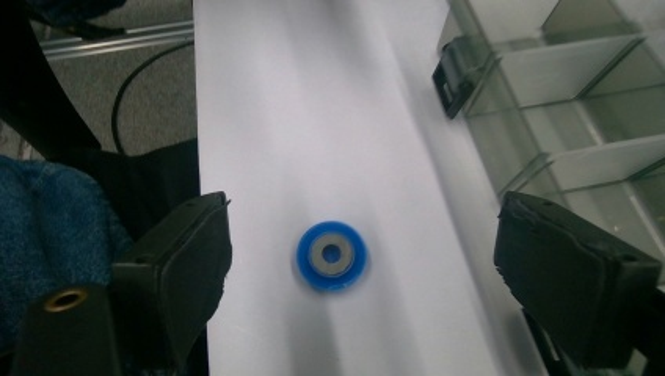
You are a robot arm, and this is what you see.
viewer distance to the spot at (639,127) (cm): 14.7
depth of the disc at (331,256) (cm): 14.1
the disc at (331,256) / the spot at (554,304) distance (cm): 8.5
